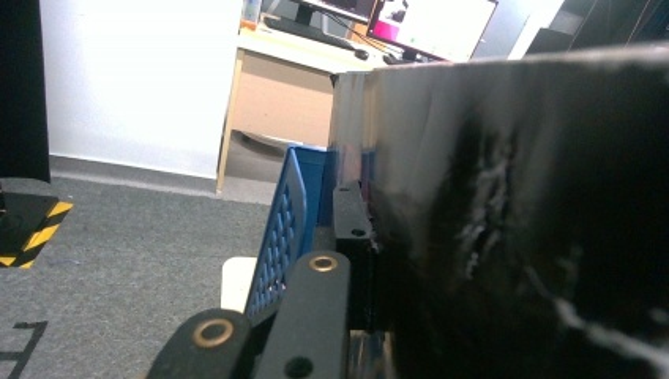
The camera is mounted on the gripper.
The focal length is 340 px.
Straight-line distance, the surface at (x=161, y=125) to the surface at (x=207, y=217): 41.6 centimeters.
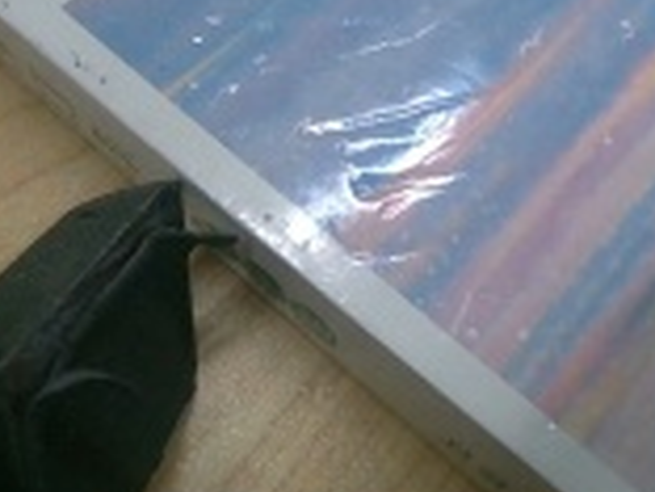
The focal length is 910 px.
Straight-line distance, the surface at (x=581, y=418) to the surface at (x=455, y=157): 3.2 centimeters.
